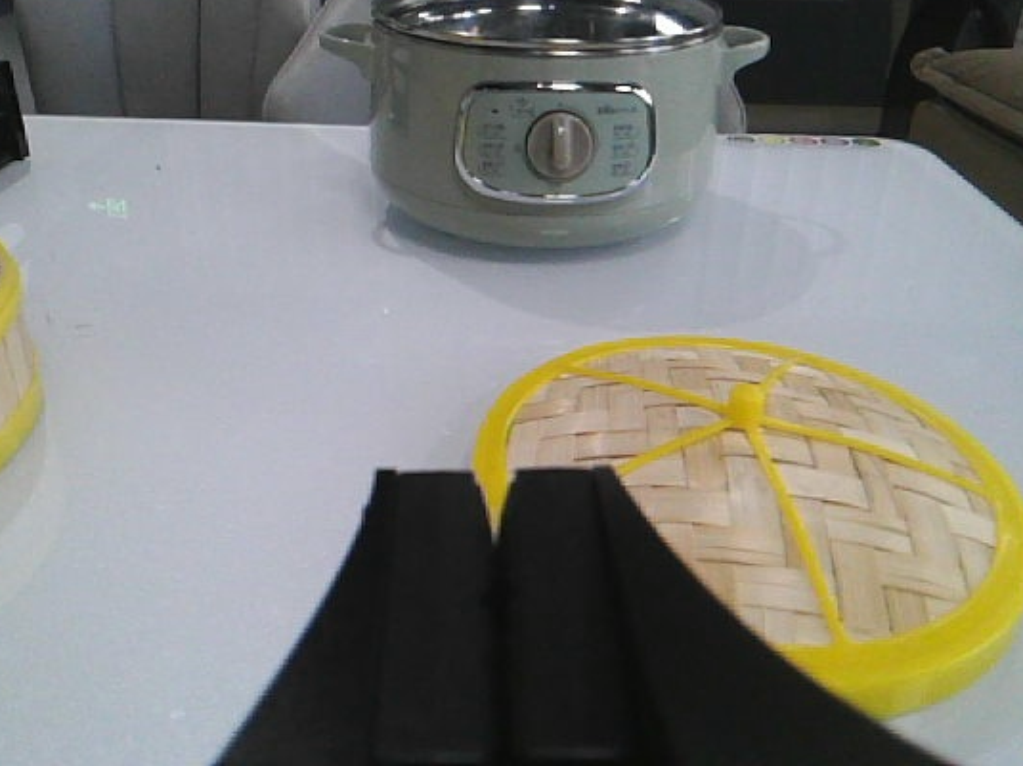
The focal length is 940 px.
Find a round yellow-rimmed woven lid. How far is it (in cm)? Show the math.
Position in the image: (842, 516)
Opposite edges: (536, 369), (1017, 620)
Size in pixels = sqrt((1017 - 536)^2 + (620 - 369)^2) = 543 px
True size: about 21.7 cm
Distance from the camera = focal length * true size / size in pixels = 940 * 21.7 / 543 = 37.6 cm
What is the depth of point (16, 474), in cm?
40.8
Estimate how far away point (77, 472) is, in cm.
41.1
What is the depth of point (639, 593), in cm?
8.8
